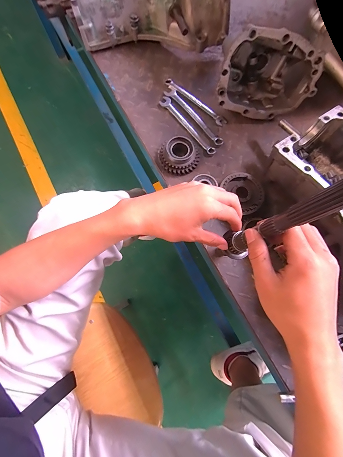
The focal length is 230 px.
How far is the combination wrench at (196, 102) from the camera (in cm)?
46.1
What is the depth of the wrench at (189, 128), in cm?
45.5
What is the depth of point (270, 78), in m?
0.37
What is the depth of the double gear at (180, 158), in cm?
42.2
